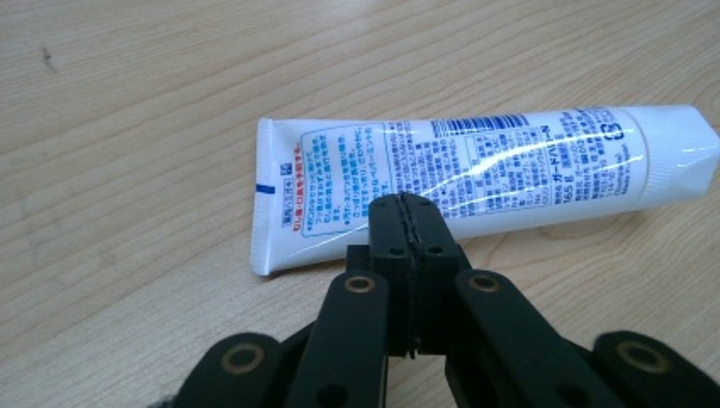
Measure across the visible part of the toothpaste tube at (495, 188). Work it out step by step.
True span ≈ 16.4 cm
Edge pixels: (254, 197), (711, 180)
Apparent span = √((711 − 254)² + (197 − 180)²) = 457 px
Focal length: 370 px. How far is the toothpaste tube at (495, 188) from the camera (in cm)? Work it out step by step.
Distance = focal length × true span ÷ apparent span = 370 × 16.4 ÷ 457 = 13.3 cm
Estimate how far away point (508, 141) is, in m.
0.128
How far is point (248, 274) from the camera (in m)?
0.129
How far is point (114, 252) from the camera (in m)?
0.129
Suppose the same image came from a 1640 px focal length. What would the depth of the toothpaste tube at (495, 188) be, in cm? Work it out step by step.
Distance = focal length × true span ÷ apparent span = 1640 × 16.4 ÷ 457 = 58.9 cm
